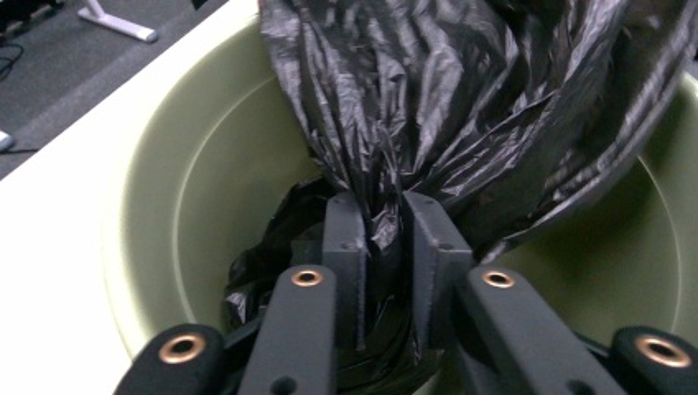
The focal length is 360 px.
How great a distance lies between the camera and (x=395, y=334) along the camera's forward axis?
10.1 cm

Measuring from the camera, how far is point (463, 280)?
75 mm

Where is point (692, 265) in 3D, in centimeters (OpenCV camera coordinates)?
(12.0, 2.4, 12.3)

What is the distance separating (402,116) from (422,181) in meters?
0.026

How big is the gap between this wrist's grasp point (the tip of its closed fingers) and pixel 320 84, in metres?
0.054

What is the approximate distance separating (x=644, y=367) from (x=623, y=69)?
0.360 ft

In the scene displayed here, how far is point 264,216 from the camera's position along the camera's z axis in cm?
20.4

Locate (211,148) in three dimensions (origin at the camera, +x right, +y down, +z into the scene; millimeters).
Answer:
(-65, -23, 171)

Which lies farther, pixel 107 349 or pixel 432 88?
pixel 107 349

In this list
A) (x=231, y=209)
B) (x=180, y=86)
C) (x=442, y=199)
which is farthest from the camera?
(x=231, y=209)

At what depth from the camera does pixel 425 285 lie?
0.081 meters

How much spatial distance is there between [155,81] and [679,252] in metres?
0.522

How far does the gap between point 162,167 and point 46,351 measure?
0.255m

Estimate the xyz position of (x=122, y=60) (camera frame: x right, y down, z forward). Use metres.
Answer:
(-0.989, -0.602, 1.556)

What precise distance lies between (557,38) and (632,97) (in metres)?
0.033

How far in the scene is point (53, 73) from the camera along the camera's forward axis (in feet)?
5.044

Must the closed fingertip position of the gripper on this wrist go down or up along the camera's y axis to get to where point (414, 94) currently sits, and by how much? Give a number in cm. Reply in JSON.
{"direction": "up", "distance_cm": 4.3}

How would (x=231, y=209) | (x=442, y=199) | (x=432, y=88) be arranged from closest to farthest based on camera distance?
(x=442, y=199) < (x=432, y=88) < (x=231, y=209)

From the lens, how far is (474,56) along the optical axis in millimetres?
139

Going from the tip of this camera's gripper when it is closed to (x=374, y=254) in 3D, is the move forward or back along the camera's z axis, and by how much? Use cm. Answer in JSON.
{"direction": "back", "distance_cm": 1.8}

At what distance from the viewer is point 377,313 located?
97 mm

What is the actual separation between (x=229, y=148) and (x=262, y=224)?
46mm

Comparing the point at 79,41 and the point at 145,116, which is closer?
the point at 145,116

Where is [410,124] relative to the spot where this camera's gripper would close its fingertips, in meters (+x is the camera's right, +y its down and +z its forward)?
(0.011, -0.031, 0.008)

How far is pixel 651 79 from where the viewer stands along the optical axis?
0.360 feet

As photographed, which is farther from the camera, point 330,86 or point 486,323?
point 330,86

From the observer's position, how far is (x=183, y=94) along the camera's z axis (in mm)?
151
